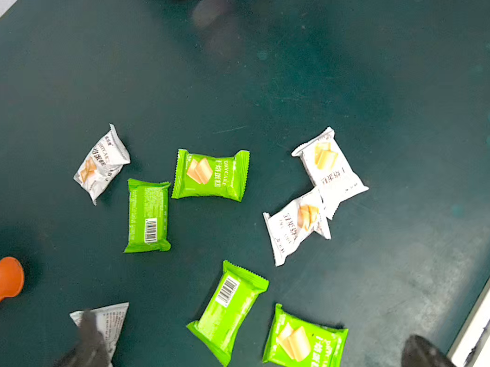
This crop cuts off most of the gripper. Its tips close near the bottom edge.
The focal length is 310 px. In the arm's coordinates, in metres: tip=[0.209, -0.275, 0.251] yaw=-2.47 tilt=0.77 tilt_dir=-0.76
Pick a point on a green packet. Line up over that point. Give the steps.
Green packet: pixel (215, 328)
Going straight down, the gripper lands at: (286, 297)
Offset right in the image ≈ -0.070 m
Offset up in the image ≈ -0.027 m
Image right, in the arm's axes = (cos(yaw), sin(yaw)) = (cos(-2.47), sin(-2.47)) = (-0.783, -0.622)
Image up, in the arm's axes = (-sin(yaw), cos(yaw)) = (0.622, -0.783)
Move = offset right · image right + offset up · image up = -0.070 · (-0.783, -0.622) + (-0.027) · (0.622, -0.783) = (0.038, 0.065) m
Goal = tip + move = (0.209, -0.275) + (0.038, 0.065) = (0.247, -0.210) m
Length of the move = √(0.038² + 0.065²) = 0.075 m
Lined up before the move (within 0.02 m)? 0.075 ≥ 0.02, so no
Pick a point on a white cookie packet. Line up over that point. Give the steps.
White cookie packet: pixel (330, 170)
Going straight down, the gripper lands at: (286, 297)
Offset right in the image ≈ 0.051 m
Offset up in the image ≈ 0.123 m
Image right, in the arm's axes = (cos(yaw), sin(yaw)) = (cos(-2.47), sin(-2.47)) = (-0.783, -0.622)
Image up, in the arm's axes = (-sin(yaw), cos(yaw)) = (0.622, -0.783)
Move = offset right · image right + offset up · image up = 0.051 · (-0.783, -0.622) + 0.123 · (0.622, -0.783) = (0.037, -0.128) m
Goal = tip + move = (0.209, -0.275) + (0.037, -0.128) = (0.246, -0.403) m
Length of the move = √(0.037² + (-0.128)²) = 0.133 m
Lined up before the move (within 0.02 m)? 0.133 ≥ 0.02, so no
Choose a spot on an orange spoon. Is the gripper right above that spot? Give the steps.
Orange spoon: pixel (8, 270)
Going straight down, the gripper lands at: (286, 297)
Offset right in the image ≈ -0.311 m
Offset up in the image ≈ 0.025 m
Image right, in the arm's axes = (cos(yaw), sin(yaw)) = (cos(-2.47), sin(-2.47)) = (-0.783, -0.622)
Image up, in the arm's axes = (-sin(yaw), cos(yaw)) = (0.622, -0.783)
Move = offset right · image right + offset up · image up = -0.311 · (-0.783, -0.622) + 0.025 · (0.622, -0.783) = (0.259, 0.174) m
Goal = tip + move = (0.209, -0.275) + (0.259, 0.174) = (0.468, -0.101) m
Length of the move = √(0.259² + 0.174²) = 0.312 m
Lined up (within 0.02 m)? 0.312 ≥ 0.02, so no
